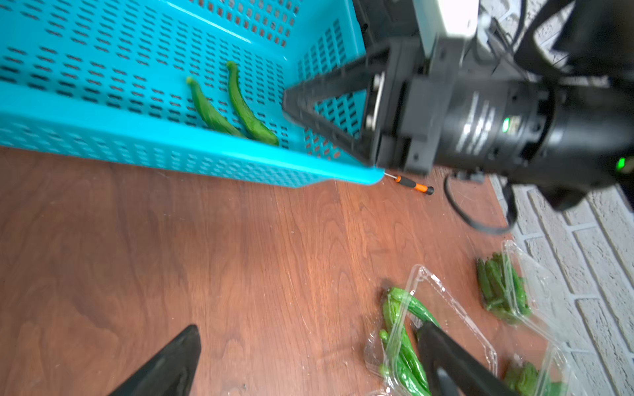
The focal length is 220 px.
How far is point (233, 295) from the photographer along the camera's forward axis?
200 millimetres

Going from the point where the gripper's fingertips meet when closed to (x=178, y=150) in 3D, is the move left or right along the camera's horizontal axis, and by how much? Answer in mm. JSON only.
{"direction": "left", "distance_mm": 78}

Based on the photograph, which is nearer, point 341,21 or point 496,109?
point 496,109

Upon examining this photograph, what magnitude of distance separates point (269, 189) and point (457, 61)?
19.4cm

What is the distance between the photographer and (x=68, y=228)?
0.523 feet

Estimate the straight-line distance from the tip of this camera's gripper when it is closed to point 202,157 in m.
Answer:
0.117

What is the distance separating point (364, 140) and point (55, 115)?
15.9 cm

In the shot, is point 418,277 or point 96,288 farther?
point 418,277

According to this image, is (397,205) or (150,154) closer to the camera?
(150,154)

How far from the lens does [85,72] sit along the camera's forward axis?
7.45 inches

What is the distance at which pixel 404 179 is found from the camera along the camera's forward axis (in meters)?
0.387

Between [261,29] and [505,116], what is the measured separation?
0.295 meters

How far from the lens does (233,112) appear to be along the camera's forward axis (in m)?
0.252

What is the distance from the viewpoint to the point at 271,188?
10.05 inches

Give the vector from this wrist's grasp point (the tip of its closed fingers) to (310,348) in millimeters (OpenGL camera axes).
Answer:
(-3, -88, -125)

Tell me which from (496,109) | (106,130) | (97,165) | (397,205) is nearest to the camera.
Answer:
(106,130)

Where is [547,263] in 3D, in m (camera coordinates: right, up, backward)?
(0.606, -0.150, -0.570)

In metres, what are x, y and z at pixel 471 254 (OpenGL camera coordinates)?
(0.313, -0.099, -0.440)

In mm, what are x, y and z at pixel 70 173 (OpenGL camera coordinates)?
(-186, 20, -169)

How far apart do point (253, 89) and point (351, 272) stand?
9.69 inches

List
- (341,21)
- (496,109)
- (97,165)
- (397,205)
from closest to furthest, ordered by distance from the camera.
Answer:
1. (496,109)
2. (97,165)
3. (341,21)
4. (397,205)

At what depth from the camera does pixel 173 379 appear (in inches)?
2.94

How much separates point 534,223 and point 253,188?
29.49 inches

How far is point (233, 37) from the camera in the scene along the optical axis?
0.951 feet

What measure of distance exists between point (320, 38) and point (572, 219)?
0.712 meters

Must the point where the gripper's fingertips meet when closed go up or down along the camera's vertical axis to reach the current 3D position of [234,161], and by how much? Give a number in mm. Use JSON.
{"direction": "up", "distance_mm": 76}

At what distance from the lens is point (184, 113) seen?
8.74 inches
